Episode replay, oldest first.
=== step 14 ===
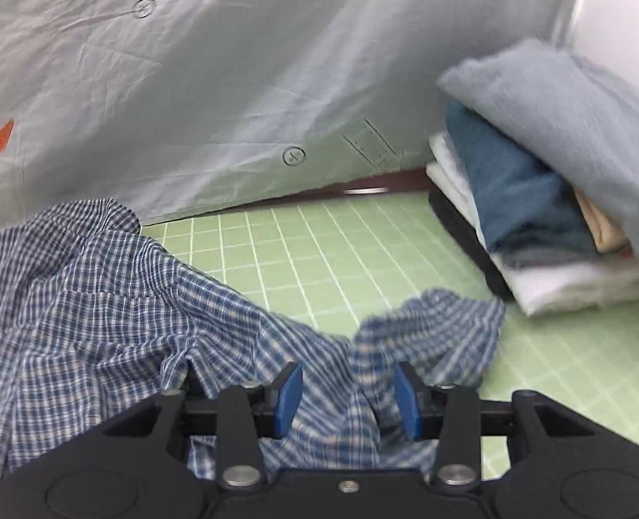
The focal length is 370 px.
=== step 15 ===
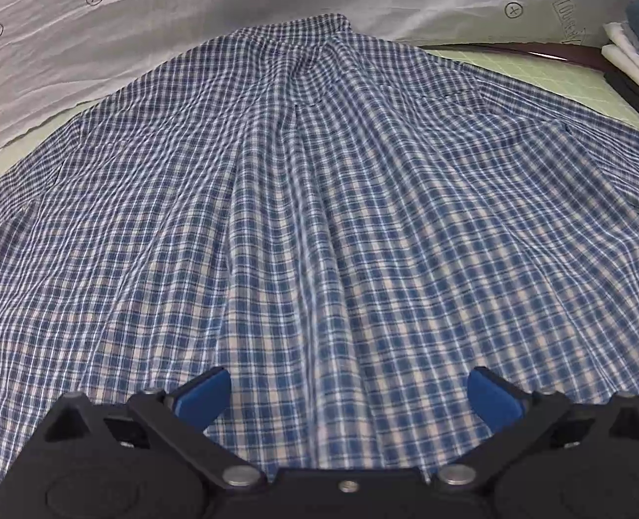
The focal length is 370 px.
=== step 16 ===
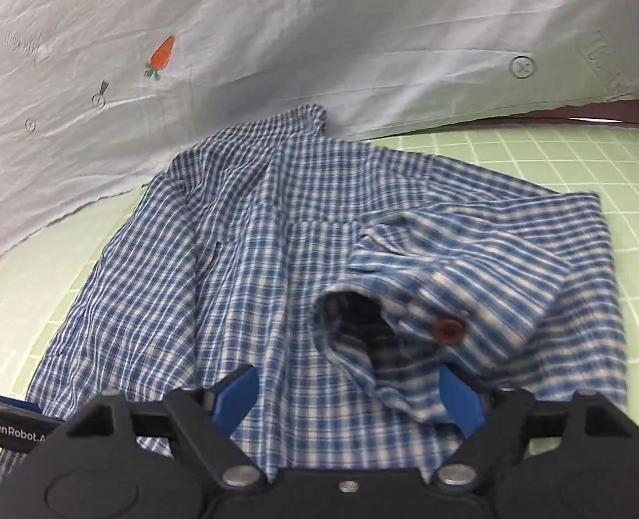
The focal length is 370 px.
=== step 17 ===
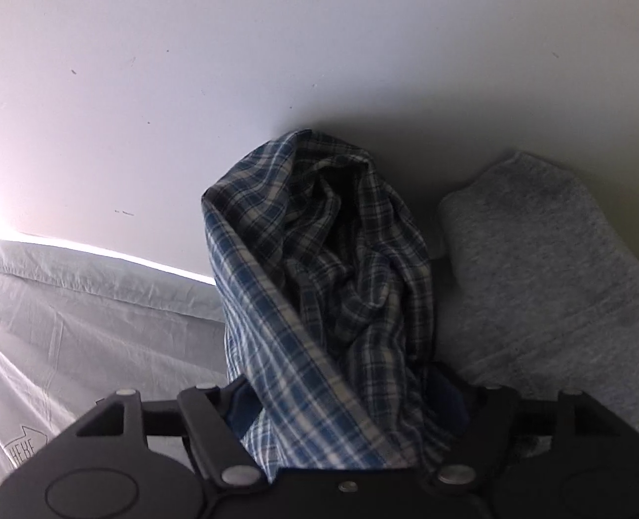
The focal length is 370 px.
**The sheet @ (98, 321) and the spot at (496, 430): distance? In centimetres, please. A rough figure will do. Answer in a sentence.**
Taking depth into account, the sheet @ (98, 321) and the spot at (496, 430) are 46 centimeters apart.

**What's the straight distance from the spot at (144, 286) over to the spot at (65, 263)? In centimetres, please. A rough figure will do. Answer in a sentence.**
A string stretched from the spot at (144, 286) to the spot at (65, 263) would measure 14 centimeters.

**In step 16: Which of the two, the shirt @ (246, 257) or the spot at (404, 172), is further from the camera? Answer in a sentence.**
Checking the shirt @ (246, 257) against the spot at (404, 172), the farther from the camera turns out to be the spot at (404, 172).

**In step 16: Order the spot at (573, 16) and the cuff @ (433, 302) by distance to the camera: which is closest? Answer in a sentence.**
Between the spot at (573, 16) and the cuff @ (433, 302), the one more in the foreground is the cuff @ (433, 302).

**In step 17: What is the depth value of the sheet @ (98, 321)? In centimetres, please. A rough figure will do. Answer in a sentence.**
The estimated depth of the sheet @ (98, 321) from the camera is 40 centimeters.

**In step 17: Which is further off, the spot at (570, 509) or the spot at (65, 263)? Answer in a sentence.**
For the spot at (570, 509) versus the spot at (65, 263), the deeper object is the spot at (65, 263).

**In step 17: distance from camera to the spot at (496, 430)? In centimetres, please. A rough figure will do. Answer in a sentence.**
Measured from the camera, the spot at (496, 430) is 7 centimeters away.

